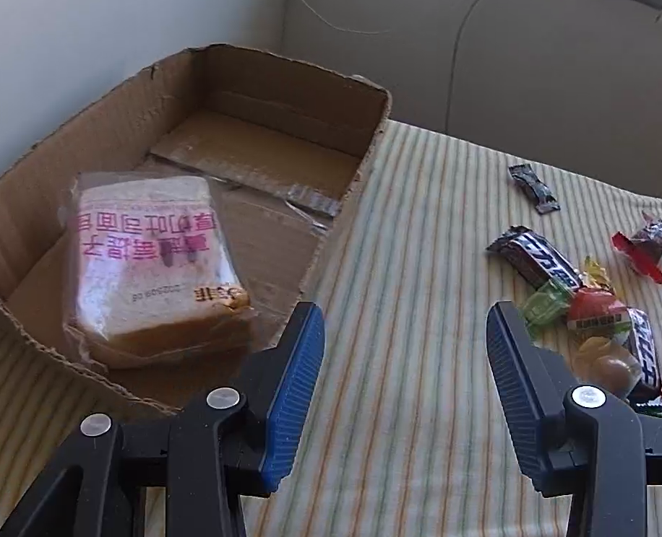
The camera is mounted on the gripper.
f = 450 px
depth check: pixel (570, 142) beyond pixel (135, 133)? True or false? True.
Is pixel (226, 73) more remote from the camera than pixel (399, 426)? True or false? True.
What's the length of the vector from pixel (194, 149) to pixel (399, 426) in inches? 9.3
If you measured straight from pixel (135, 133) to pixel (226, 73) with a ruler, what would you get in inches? 3.7
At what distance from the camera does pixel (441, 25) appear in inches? 23.8
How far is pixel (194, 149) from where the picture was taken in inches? 12.3
